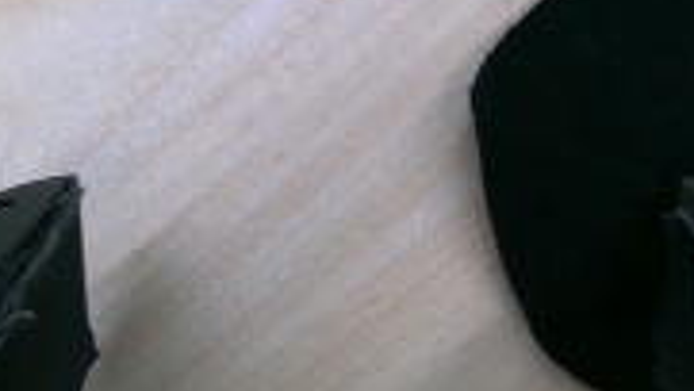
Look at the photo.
**Question:** In three-dimensional space, how far apart are the point at (21, 224) and the point at (354, 316)? Roughly is fine.
**Answer:** Around 2 in

**Question:** In three-dimensional space, how far apart are the point at (139, 281) and the point at (477, 385)? Roughly is fine.
**Answer:** Around 2 in

**Question:** In three-dimensional space, how far apart are the point at (519, 300) and the point at (63, 86)? Roughly is fine.
**Answer:** Around 3 in

**Question:** the camera and the point at (477, 385) more than 9.2 in apart?
**Answer:** No

**Question:** Checking: how far is the point at (63, 86) from my camera right now? Roughly is fine.
**Answer:** Around 5 in

**Question:** Of the point at (21, 224) and the point at (354, 316), which has the smaller depth?
**Answer:** The point at (21, 224)

